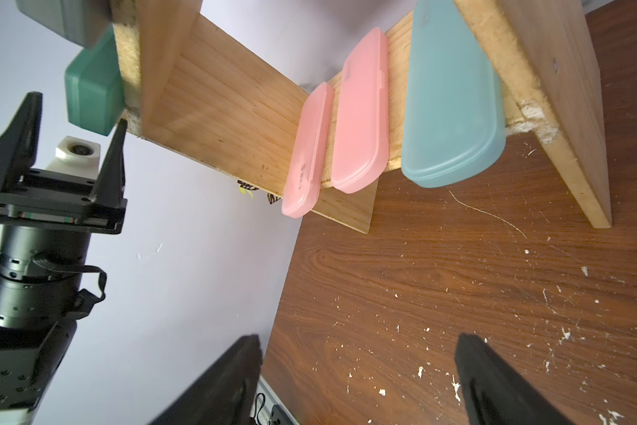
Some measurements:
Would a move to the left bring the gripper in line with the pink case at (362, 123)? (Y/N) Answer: N
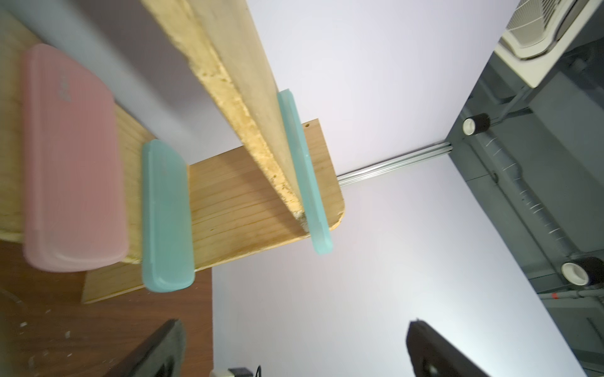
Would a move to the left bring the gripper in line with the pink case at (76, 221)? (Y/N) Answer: Y
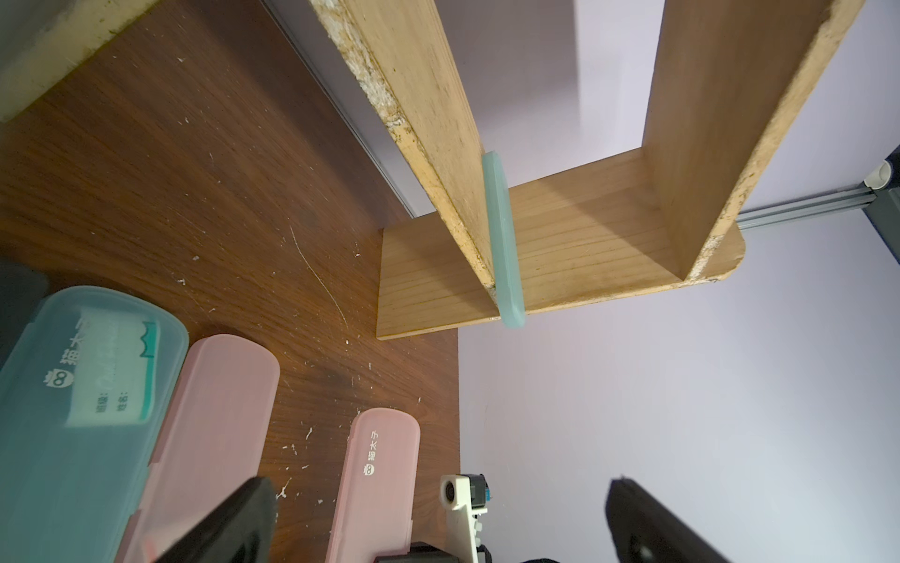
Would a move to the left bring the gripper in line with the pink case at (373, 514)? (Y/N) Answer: Y
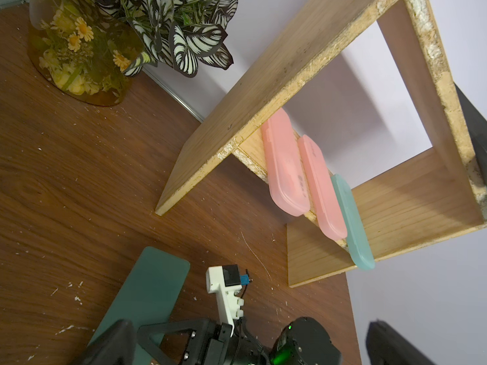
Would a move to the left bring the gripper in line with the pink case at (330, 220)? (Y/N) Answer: N
